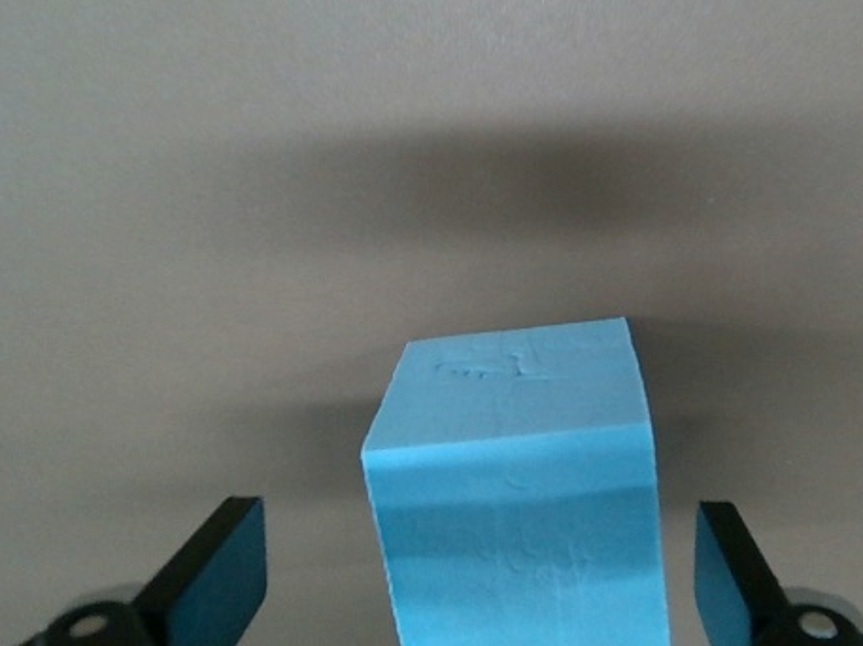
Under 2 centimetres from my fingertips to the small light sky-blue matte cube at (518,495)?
no

